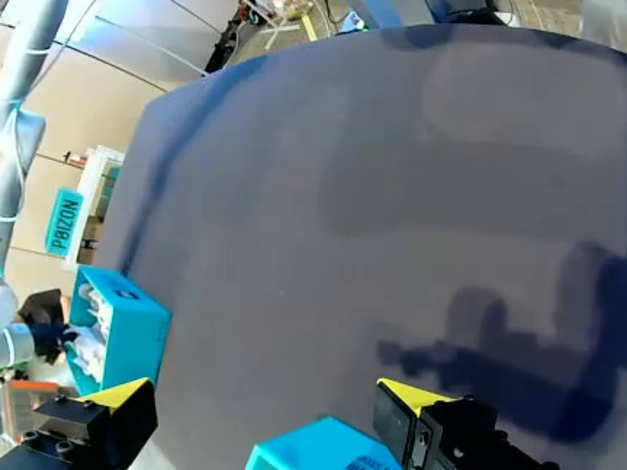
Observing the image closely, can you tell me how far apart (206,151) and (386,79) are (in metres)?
0.429

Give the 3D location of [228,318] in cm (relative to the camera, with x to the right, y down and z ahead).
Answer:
(-14.4, 14.2, 49.7)

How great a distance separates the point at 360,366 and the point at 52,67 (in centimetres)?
243.3

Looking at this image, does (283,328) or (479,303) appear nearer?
(479,303)

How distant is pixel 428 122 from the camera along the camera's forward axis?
0.390 meters

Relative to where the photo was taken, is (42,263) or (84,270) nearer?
(84,270)

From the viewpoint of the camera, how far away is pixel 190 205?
64.5 centimetres

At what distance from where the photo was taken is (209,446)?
1.458ft

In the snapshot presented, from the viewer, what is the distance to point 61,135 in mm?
1568

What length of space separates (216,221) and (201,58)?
2.363 meters

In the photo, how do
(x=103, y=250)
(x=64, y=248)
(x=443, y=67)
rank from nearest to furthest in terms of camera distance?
(x=443, y=67) < (x=103, y=250) < (x=64, y=248)

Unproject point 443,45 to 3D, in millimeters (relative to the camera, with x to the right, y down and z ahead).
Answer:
(222, -310, 398)

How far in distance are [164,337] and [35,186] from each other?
205.9 centimetres

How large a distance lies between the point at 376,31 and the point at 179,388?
804 mm

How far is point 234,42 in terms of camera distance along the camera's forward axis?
7.494 feet

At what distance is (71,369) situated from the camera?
59.6cm

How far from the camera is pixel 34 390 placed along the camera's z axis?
6.855ft

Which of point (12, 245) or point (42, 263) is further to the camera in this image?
point (42, 263)

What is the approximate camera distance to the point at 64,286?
78.37 inches

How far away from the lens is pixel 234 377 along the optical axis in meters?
0.458

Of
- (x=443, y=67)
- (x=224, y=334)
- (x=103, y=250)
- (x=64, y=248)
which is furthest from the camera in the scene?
(x=64, y=248)

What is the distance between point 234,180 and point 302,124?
6.83 inches

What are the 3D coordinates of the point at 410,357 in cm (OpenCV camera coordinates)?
(11.8, 13.9, 32.9)
